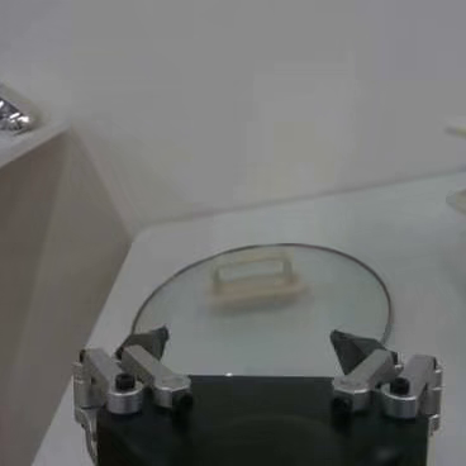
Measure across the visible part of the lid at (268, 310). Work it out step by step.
True size ~ 28.2 cm
Endpoints: (141, 310), (390, 310)
Size in the image = 390 - 141 = 249 px
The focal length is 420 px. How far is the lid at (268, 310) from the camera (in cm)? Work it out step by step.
Depth = focal length * true size / size in the image = 420 * 28.2 / 249 = 47.6 cm
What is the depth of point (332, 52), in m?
0.625
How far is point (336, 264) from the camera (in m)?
0.516
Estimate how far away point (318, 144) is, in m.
0.685
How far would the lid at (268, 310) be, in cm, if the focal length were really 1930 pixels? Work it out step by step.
Depth = focal length * true size / size in the image = 1930 * 28.2 / 249 = 218.6 cm
